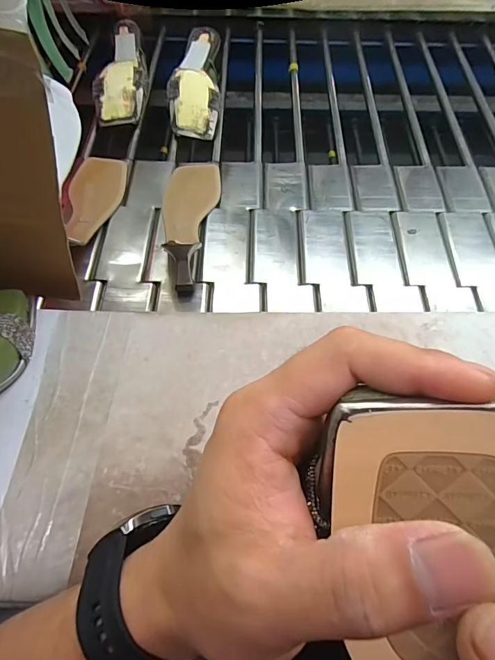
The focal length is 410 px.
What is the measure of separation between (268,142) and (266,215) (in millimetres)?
496

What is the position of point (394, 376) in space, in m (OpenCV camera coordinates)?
(0.045, 0.014, 0.127)

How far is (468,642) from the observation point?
0.121m

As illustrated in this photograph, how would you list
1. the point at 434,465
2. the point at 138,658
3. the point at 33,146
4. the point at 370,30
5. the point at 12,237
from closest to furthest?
the point at 434,465 → the point at 138,658 → the point at 33,146 → the point at 12,237 → the point at 370,30

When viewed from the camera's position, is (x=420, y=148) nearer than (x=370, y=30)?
Yes

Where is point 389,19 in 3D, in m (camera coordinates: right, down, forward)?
(0.280, -0.612, 0.817)

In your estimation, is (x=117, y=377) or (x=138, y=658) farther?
(x=117, y=377)

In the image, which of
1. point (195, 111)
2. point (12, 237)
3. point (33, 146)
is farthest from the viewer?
point (195, 111)

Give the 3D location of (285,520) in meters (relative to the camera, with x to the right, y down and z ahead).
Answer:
(0.012, 0.058, 0.127)

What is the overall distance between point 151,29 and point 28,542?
2.845 feet

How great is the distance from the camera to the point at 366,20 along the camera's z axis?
2.671ft

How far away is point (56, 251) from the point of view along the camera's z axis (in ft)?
1.268

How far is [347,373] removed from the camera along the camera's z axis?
0.432 feet

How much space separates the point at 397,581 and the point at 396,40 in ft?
3.320

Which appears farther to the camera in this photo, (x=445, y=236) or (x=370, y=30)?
(x=370, y=30)

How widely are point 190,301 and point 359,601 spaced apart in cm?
41.4

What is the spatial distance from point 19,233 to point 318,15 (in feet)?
2.586

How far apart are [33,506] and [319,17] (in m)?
0.962

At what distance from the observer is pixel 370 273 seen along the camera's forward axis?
0.514 meters

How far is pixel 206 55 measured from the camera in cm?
66.3

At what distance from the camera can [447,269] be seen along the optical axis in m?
0.518

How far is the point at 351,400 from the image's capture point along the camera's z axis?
0.135 m

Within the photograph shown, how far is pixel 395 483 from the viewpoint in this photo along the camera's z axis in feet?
0.416
